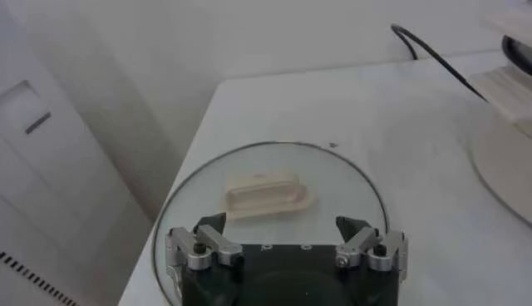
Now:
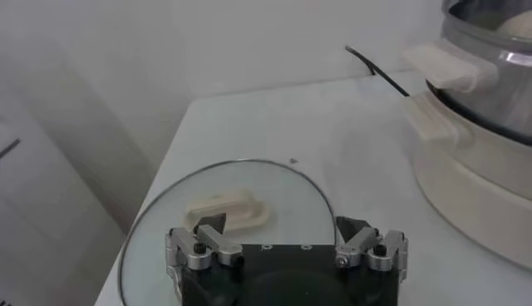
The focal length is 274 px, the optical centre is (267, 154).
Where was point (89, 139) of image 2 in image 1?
[115, 118]
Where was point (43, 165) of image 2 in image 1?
[72, 141]
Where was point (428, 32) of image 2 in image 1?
[483, 11]
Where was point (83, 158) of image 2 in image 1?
[108, 138]
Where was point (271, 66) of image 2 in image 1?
[306, 47]
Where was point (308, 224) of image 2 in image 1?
[355, 210]
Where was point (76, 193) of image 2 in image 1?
[103, 171]
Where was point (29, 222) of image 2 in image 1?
[58, 197]
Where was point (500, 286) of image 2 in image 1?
out of view
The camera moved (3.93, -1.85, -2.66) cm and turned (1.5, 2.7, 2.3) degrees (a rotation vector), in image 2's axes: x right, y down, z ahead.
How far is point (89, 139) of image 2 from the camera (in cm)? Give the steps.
Match in image 1: (115, 118)
Lens distortion: small
Without the rotation = (115, 118) rotated by (-1.5, -2.7, -2.3) degrees = (97, 131)
Shift in x = 97 - 89 = 8 px, too small to triangulate
Depth by eye ~ 76.5 cm
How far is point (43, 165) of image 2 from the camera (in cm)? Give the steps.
Match in image 1: (72, 141)
Lens distortion: small
Without the rotation = (72, 141) rotated by (-1.5, -2.7, -2.3) degrees = (52, 156)
Shift in x = 52 - 43 = 9 px, too small to triangulate
Depth by eye ~ 56.8 cm
